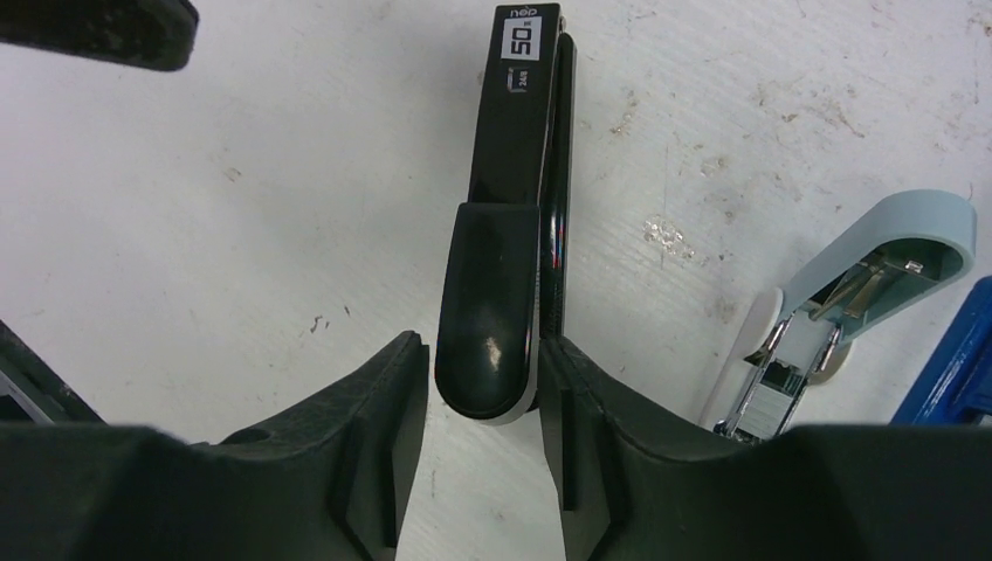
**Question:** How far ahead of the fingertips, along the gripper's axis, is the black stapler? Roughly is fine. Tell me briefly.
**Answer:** Roughly 1 centimeter ahead of the tips.

